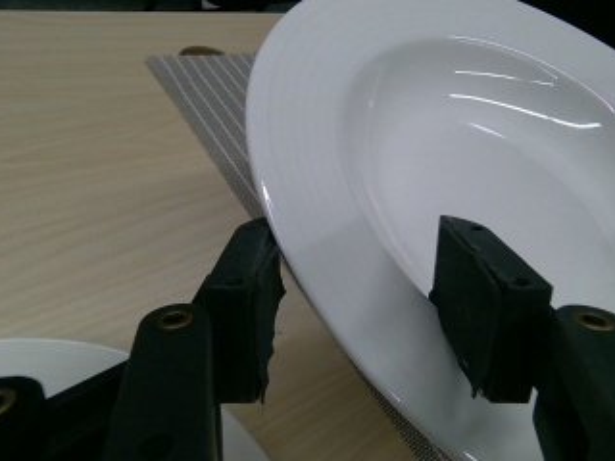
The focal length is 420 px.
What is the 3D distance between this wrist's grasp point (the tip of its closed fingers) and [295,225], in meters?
0.027

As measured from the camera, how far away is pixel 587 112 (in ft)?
0.610

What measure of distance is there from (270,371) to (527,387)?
6.54 inches

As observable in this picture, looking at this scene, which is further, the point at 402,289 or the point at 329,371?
the point at 329,371

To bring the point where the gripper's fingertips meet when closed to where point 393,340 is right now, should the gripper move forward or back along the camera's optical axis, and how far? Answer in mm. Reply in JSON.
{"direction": "back", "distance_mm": 26}

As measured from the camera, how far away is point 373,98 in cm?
16.0

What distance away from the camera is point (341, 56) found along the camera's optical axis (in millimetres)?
143

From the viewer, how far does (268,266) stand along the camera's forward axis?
0.085 m

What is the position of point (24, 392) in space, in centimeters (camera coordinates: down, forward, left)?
(2.3, 6.0, 4.0)

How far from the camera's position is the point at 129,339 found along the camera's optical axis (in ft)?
0.699

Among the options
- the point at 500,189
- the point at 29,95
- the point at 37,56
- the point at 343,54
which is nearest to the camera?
the point at 343,54

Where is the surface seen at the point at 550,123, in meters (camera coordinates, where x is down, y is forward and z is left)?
(-0.050, 0.188, -0.113)

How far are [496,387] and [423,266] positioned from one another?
64 millimetres

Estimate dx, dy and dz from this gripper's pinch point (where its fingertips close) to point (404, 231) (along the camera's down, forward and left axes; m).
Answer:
(-0.007, 0.031, -0.019)

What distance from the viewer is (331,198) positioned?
100mm

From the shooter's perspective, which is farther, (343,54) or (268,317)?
(343,54)

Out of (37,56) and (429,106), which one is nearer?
(429,106)

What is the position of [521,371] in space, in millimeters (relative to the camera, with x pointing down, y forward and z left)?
(25, 73, -39)

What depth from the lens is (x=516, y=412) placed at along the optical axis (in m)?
0.083

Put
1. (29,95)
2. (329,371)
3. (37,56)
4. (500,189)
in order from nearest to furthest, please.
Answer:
(500,189) < (329,371) < (29,95) < (37,56)

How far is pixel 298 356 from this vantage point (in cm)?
23.2

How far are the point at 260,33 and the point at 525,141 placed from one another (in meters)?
0.338

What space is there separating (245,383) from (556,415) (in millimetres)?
54

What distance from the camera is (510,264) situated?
0.249 ft

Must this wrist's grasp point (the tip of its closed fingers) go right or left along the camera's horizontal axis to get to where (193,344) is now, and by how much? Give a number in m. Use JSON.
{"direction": "left", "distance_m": 0.032}

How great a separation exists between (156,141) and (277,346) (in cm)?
17.3

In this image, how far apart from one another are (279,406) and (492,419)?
14.9 cm
